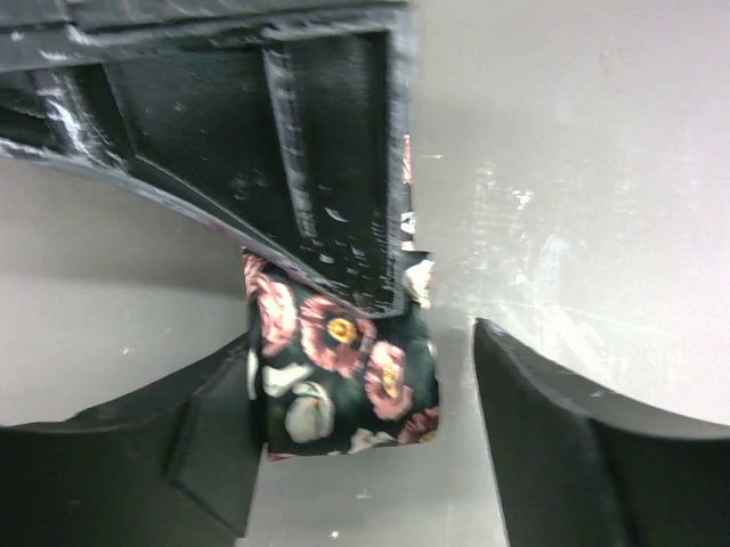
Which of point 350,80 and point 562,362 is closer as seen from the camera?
point 350,80

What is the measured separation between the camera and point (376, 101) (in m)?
0.08

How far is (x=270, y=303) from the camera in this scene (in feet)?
0.38

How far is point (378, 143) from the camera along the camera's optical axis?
8.9 centimetres

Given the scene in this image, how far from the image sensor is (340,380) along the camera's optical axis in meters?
0.12

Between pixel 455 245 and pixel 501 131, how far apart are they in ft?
0.15

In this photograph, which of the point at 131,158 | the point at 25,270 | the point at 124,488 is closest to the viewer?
the point at 124,488

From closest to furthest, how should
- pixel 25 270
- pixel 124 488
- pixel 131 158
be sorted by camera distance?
pixel 124 488, pixel 131 158, pixel 25 270

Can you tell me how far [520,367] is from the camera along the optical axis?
0.334 ft

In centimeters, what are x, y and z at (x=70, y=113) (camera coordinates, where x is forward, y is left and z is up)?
(7.5, 5.1, 2.7)

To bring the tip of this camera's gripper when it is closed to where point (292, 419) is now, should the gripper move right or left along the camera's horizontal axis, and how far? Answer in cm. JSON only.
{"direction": "left", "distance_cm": 2.1}

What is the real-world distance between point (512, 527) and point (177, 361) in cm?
11.4

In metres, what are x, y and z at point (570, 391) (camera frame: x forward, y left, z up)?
(0.086, -0.039, -0.023)

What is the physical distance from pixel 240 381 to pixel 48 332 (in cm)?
8.4

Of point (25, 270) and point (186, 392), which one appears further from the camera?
point (25, 270)

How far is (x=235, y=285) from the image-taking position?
152mm

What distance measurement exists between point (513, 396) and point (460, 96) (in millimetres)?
108

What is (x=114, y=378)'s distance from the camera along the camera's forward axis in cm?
14.9

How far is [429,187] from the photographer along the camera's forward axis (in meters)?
0.16

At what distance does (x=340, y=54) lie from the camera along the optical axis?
0.08 metres

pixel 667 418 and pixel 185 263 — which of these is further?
pixel 185 263

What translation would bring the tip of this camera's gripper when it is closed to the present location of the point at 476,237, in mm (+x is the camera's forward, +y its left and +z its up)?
(10, -37, 32)

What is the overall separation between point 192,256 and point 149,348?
34 mm

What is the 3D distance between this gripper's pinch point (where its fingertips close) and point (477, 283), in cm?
4.1

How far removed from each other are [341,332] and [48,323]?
10.5 cm

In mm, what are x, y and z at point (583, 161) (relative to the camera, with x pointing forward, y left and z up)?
(163, -78, 42)

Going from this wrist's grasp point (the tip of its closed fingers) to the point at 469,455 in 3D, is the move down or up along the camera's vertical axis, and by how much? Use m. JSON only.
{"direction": "down", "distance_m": 0.045}
